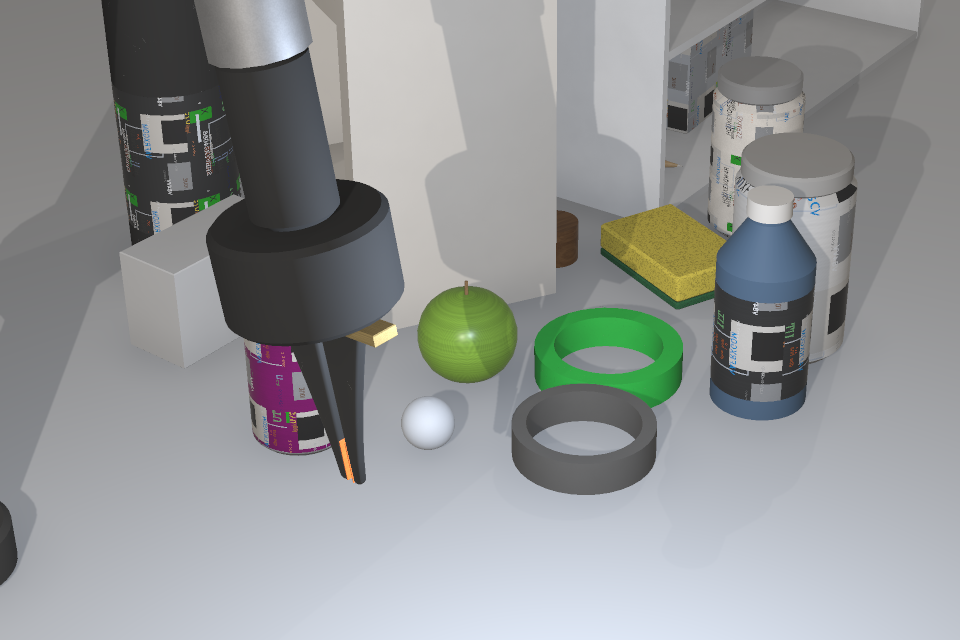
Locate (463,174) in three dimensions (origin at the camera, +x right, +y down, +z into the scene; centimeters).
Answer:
(-1.2, -10.4, 135.6)

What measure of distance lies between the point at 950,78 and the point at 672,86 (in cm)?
30.1

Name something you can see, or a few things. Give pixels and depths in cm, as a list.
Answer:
- bottle [763,312]: 124.1 cm

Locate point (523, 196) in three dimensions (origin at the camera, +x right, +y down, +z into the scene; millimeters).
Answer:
(32, -90, 1385)

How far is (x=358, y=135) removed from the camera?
1.31 meters

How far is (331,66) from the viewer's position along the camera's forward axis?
5.240 feet

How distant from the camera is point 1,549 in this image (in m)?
1.13

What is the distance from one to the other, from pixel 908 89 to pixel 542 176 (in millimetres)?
519

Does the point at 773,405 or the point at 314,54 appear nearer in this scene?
the point at 773,405

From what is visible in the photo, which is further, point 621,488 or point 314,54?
point 314,54

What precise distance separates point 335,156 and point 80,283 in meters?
0.26

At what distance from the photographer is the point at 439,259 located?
138.2cm

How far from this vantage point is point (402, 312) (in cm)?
139.1

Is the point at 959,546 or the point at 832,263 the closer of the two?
the point at 959,546

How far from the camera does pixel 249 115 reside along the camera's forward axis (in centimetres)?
82.2

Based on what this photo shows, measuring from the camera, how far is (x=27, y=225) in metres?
1.55

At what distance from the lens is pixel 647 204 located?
4.996 ft

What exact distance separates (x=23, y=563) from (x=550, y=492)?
0.33 m
